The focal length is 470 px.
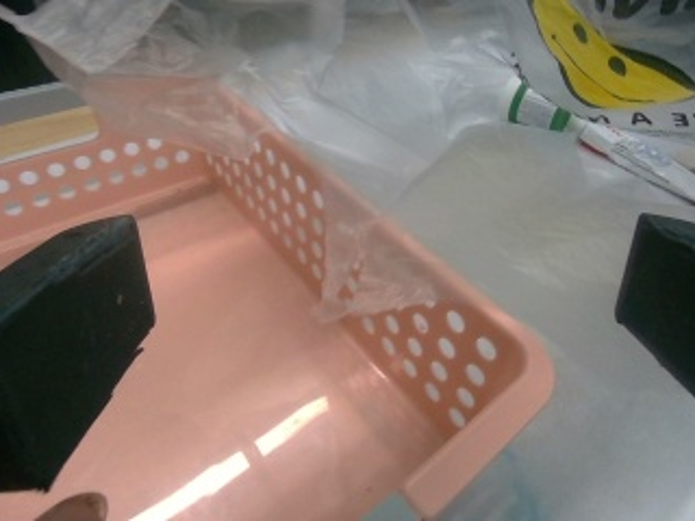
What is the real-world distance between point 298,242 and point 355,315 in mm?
53

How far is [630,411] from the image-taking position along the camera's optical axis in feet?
0.729

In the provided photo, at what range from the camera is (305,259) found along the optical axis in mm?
259

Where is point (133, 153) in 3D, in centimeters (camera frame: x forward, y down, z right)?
(30.8, -7.0, -13.8)

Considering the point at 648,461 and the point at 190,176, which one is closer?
the point at 648,461

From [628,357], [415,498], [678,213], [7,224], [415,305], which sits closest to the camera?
[415,498]

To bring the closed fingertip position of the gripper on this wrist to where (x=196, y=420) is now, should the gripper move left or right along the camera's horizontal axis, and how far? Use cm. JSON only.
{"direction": "left", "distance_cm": 7.6}

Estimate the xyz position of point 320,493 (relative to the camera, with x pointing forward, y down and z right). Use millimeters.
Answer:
(192, 95, -11)

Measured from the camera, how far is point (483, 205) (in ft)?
1.094

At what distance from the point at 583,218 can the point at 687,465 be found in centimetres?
17.2

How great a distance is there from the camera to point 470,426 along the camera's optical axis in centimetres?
12.9

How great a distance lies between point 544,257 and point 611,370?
84mm

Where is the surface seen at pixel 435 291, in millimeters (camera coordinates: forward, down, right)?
(176, 12, 33)

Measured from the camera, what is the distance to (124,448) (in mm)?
204

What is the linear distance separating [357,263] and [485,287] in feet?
0.331

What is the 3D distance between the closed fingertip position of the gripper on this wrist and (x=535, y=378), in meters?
0.071

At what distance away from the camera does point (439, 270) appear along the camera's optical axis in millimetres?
172

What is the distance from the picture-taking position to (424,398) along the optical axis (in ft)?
0.686

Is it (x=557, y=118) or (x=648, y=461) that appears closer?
(x=648, y=461)

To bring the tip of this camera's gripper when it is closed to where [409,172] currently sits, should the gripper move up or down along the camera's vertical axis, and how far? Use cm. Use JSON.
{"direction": "up", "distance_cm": 6.3}

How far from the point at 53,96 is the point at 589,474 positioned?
33.6cm

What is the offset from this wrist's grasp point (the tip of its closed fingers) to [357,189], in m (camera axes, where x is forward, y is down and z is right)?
(0.099, -0.026, -0.003)

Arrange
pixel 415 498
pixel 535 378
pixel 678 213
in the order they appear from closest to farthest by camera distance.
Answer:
1. pixel 415 498
2. pixel 535 378
3. pixel 678 213

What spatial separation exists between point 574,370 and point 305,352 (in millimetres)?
138

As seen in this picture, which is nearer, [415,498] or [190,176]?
[415,498]

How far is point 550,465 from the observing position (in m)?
0.204

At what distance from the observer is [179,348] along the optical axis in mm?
242
